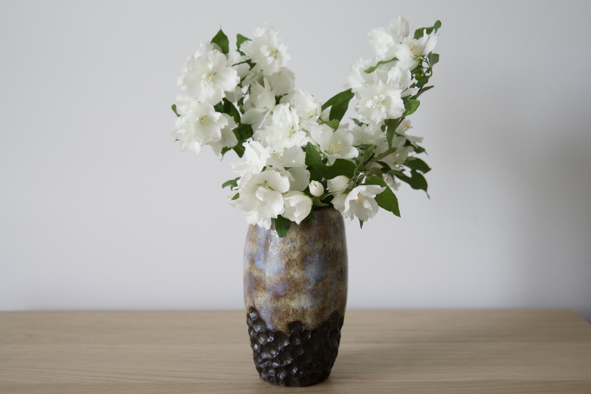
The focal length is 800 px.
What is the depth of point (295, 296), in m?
0.81
